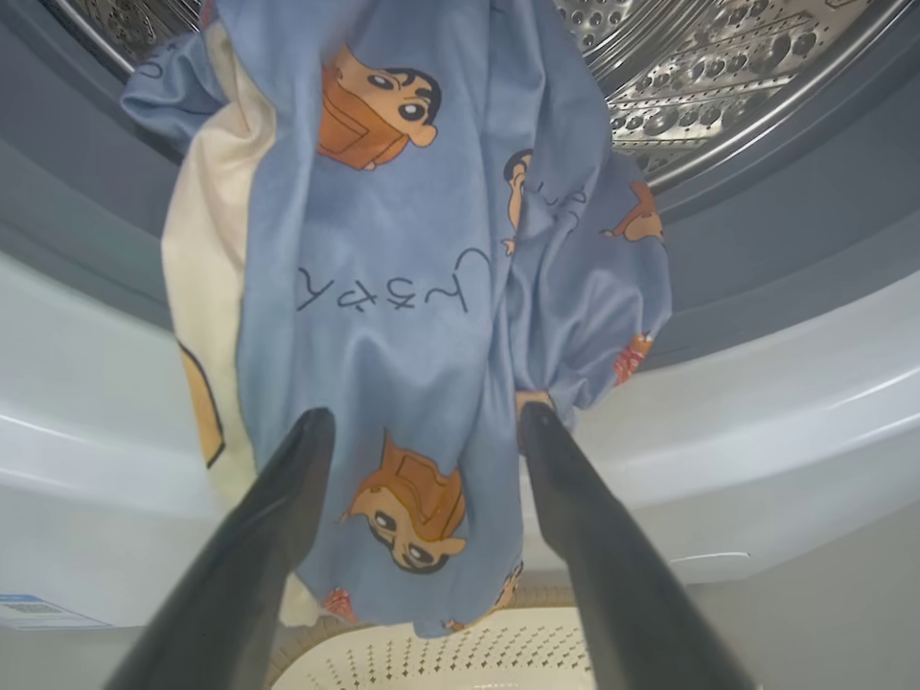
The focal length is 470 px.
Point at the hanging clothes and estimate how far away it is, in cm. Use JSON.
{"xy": [402, 239], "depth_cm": 12.5}
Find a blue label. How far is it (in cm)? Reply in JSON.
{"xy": [9, 609], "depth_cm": 26.7}
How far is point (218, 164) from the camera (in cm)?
11.3
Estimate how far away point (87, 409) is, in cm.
14.5
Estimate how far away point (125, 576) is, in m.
0.23
